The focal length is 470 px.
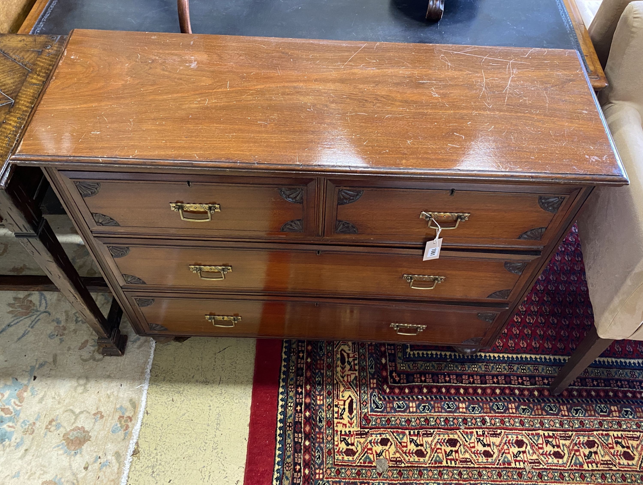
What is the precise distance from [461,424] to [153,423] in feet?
3.06

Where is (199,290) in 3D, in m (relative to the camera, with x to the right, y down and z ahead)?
(-0.33, 0.13, 1.27)

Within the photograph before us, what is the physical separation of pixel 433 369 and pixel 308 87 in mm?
989

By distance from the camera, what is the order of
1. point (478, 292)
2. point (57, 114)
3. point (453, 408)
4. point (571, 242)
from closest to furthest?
point (57, 114) → point (478, 292) → point (453, 408) → point (571, 242)

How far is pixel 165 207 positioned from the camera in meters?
1.01

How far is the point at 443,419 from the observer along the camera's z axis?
4.69 feet

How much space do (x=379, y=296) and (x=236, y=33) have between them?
82cm

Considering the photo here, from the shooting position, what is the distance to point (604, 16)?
132 centimetres

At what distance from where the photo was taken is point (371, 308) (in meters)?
1.31

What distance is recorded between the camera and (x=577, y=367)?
4.48ft

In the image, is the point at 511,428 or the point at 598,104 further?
the point at 511,428

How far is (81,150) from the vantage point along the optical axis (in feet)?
2.91

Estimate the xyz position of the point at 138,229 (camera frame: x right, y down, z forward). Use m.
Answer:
(-0.42, -0.03, 1.07)

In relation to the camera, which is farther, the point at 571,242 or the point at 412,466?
the point at 571,242

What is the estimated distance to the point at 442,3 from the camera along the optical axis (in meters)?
1.31

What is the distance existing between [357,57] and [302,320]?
0.74 m

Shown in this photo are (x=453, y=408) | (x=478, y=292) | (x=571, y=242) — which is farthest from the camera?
(x=571, y=242)

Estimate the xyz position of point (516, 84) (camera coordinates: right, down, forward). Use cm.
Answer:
(43, -35, 103)

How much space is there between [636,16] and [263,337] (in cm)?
135

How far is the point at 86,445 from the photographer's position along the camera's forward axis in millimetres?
1364

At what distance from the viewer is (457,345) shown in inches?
57.3

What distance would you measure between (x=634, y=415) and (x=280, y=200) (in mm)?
1318

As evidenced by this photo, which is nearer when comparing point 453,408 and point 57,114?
point 57,114
